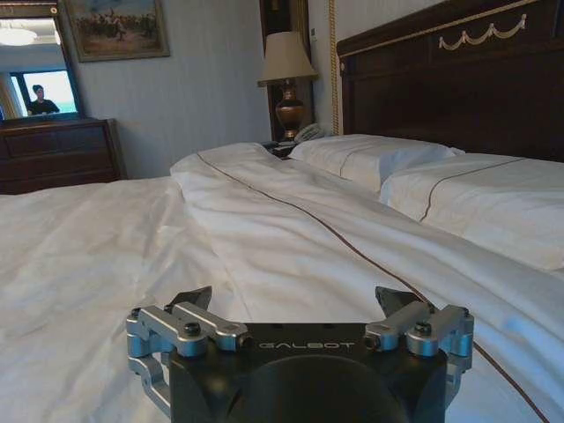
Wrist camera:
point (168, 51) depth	128.7 in
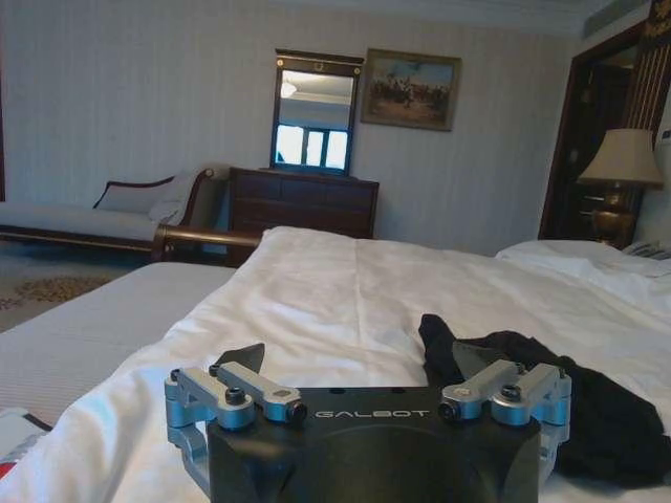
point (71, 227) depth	120.2 in
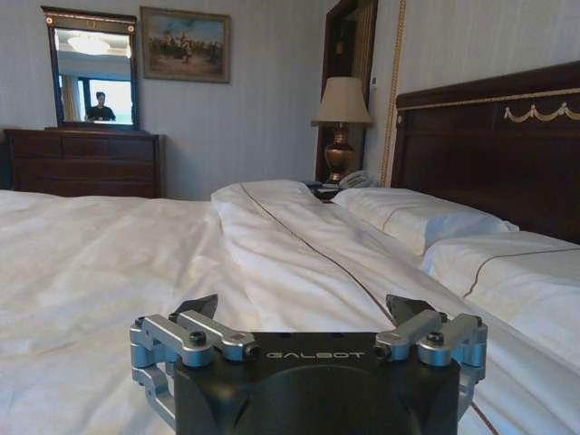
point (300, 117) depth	145.1 in
